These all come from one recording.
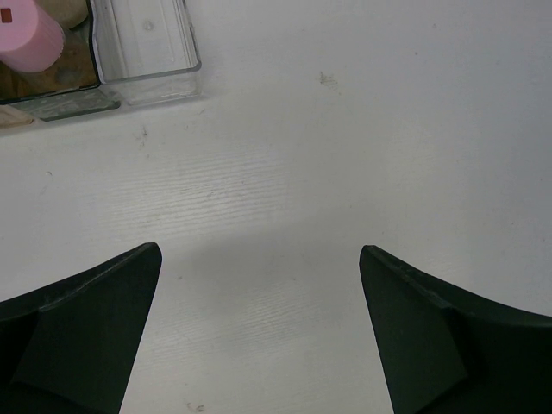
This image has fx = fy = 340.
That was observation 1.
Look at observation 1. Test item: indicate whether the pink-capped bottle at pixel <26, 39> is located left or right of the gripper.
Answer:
left
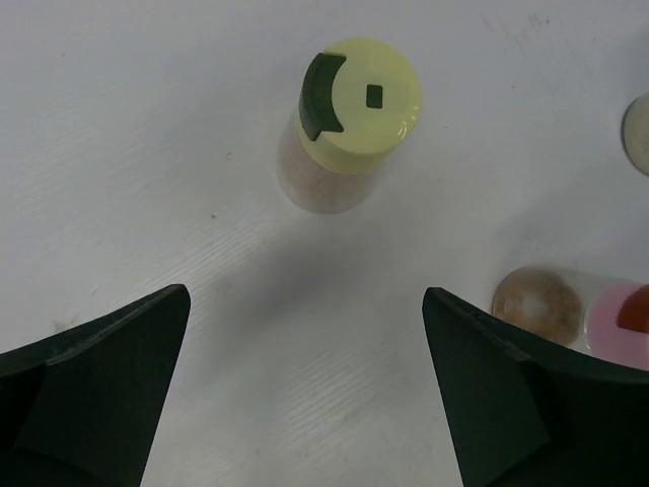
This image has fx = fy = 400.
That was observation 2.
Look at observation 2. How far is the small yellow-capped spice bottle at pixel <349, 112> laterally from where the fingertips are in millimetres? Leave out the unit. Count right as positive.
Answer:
+16
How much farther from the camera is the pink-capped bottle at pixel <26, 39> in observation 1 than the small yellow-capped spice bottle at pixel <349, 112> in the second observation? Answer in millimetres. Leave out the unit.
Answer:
75
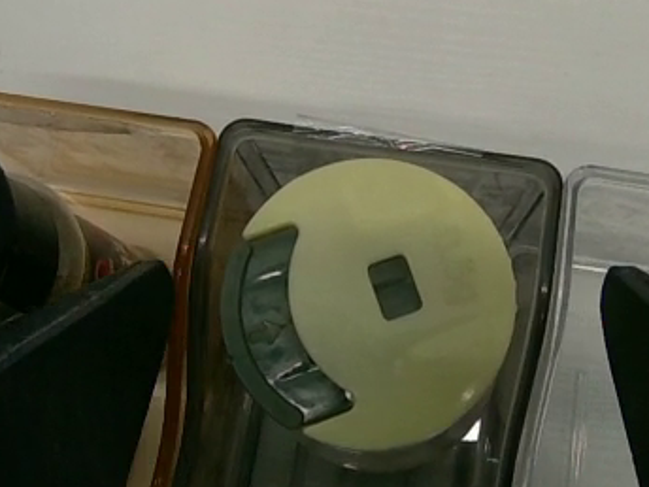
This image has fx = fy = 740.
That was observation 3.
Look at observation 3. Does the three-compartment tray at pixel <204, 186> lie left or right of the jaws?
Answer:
left
